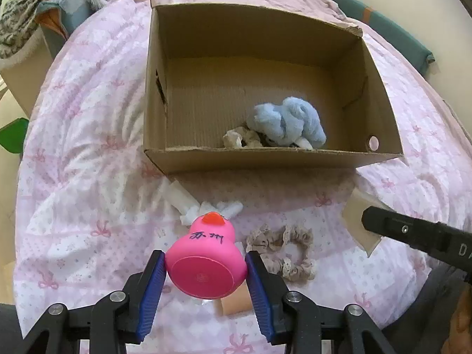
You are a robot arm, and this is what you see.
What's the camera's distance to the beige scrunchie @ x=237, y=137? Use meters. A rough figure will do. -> about 0.22m
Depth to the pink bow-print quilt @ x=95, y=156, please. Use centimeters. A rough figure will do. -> about 26cm
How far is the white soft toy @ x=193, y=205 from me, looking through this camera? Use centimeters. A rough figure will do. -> about 20cm
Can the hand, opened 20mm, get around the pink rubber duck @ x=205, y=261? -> no
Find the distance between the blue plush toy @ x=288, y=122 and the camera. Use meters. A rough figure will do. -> about 0.20m
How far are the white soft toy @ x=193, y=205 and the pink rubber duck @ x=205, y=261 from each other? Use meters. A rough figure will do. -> about 0.11m
